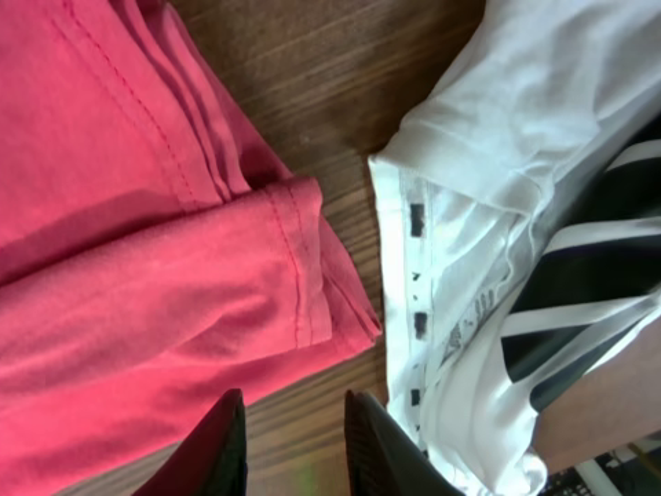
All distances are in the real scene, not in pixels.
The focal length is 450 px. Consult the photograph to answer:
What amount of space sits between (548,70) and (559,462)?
0.954 feet

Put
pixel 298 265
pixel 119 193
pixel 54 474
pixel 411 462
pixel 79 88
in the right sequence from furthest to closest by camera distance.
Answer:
pixel 54 474
pixel 298 265
pixel 119 193
pixel 79 88
pixel 411 462

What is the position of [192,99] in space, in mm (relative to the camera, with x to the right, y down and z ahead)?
(-41, -43, 128)

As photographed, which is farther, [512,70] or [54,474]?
[54,474]

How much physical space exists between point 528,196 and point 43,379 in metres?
0.19

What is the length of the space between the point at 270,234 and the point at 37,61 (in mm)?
84

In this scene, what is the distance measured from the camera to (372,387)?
0.23 meters

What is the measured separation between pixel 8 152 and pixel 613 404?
34.6 cm

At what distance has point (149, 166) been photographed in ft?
0.46

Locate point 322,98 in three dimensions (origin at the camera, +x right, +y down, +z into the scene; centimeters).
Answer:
(-0.3, -4.7, 14.1)

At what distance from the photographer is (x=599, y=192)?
176 mm

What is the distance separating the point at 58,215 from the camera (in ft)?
0.47

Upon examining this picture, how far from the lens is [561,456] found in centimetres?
31.7

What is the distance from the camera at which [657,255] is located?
16.7 cm

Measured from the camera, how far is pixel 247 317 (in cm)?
17.3

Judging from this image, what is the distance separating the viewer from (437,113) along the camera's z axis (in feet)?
0.44

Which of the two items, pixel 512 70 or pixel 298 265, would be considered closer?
pixel 512 70
